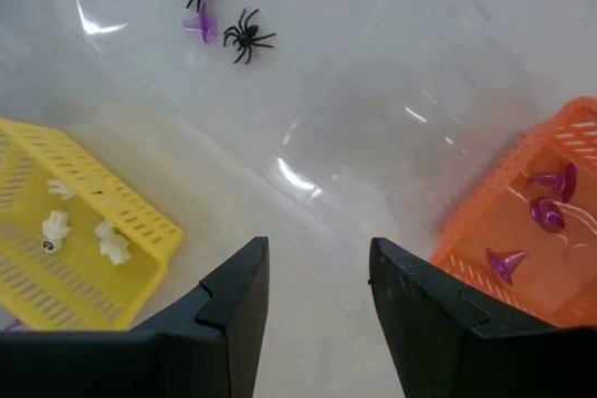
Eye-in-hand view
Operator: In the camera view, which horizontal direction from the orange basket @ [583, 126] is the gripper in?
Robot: left
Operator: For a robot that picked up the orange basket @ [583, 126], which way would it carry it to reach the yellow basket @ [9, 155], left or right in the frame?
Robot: left
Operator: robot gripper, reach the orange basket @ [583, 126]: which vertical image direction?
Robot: up
